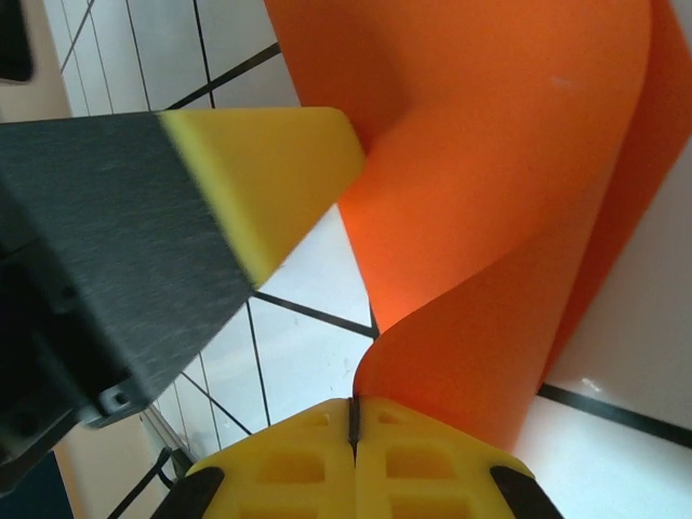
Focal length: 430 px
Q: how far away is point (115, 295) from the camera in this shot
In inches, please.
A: 3.1 inches
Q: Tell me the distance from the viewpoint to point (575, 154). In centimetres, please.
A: 8.1 centimetres
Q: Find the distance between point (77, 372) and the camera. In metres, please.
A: 0.093 metres
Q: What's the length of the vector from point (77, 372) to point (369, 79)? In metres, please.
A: 0.103 metres
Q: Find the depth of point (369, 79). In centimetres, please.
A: 11.9 centimetres
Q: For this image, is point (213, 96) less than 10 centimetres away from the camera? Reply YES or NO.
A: NO
